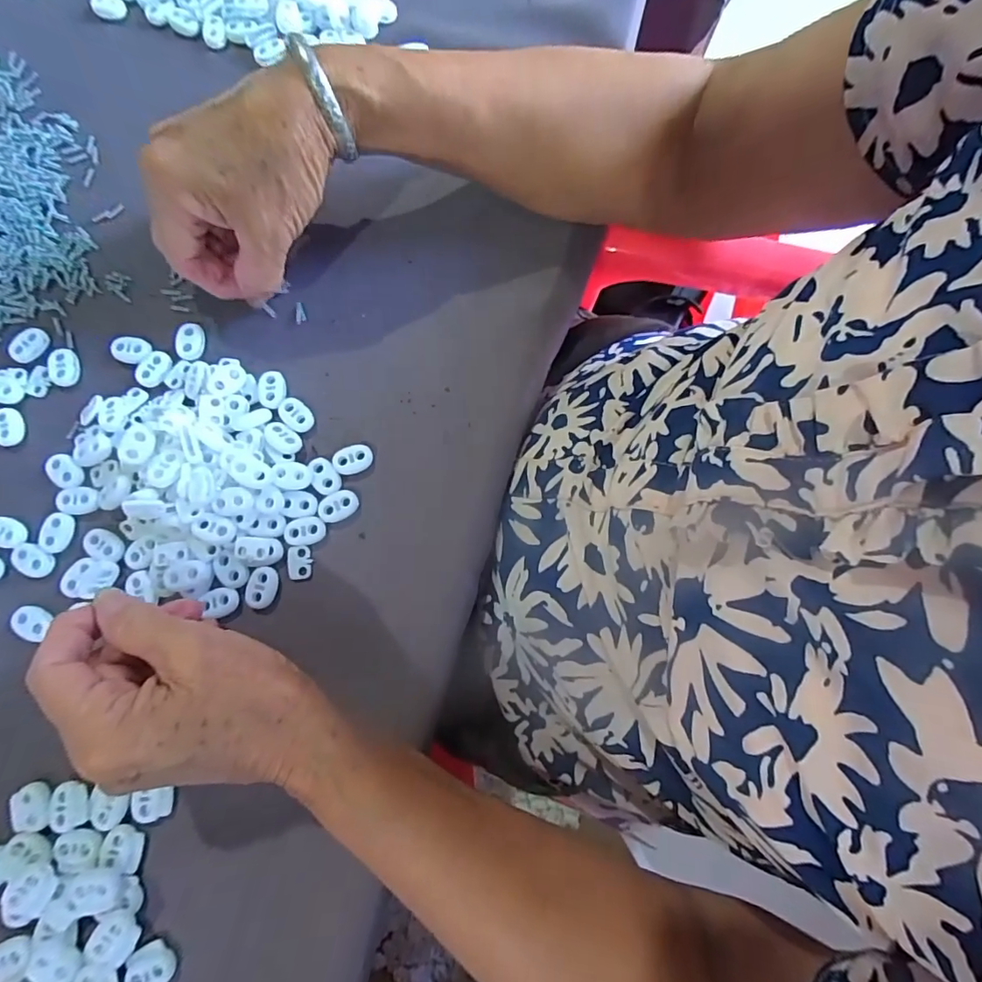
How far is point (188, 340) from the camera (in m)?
0.290
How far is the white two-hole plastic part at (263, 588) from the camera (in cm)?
26.7
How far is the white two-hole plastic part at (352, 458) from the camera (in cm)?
28.1
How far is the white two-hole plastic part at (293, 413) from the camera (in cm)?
28.5
